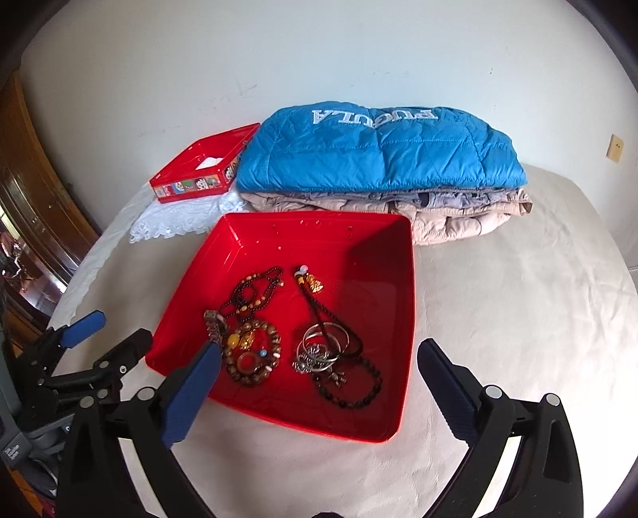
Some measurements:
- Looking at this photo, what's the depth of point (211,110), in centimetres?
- roughly 52.5 centimetres
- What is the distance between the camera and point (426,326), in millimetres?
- roughly 244 millimetres
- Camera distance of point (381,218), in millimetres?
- roughly 271 millimetres
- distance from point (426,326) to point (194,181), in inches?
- roughly 19.2 inches
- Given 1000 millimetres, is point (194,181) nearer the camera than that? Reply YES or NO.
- YES
